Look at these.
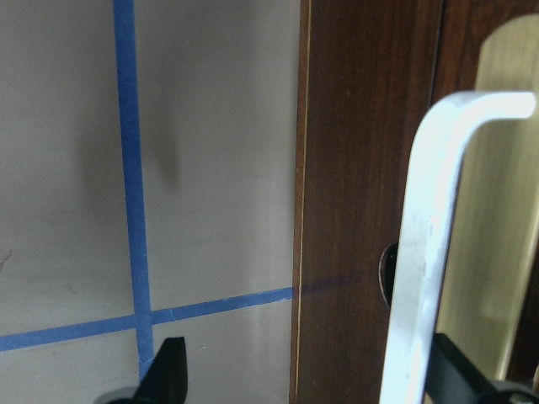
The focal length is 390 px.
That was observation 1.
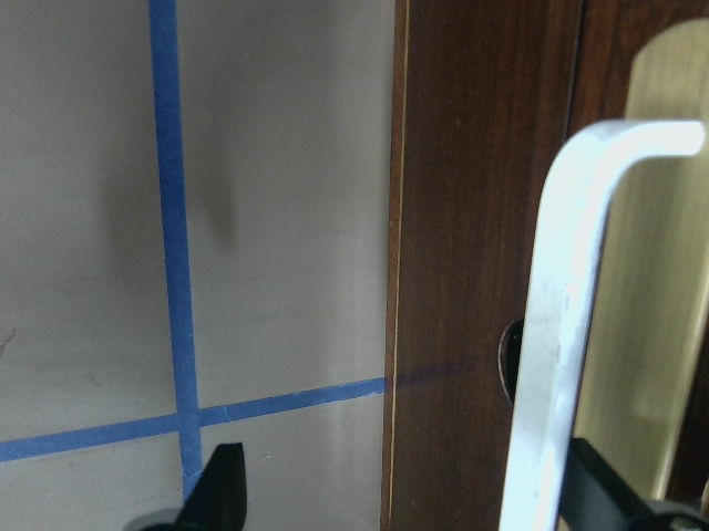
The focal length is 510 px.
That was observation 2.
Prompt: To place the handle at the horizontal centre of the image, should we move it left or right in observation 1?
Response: left

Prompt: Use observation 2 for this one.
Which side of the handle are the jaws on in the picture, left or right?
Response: left

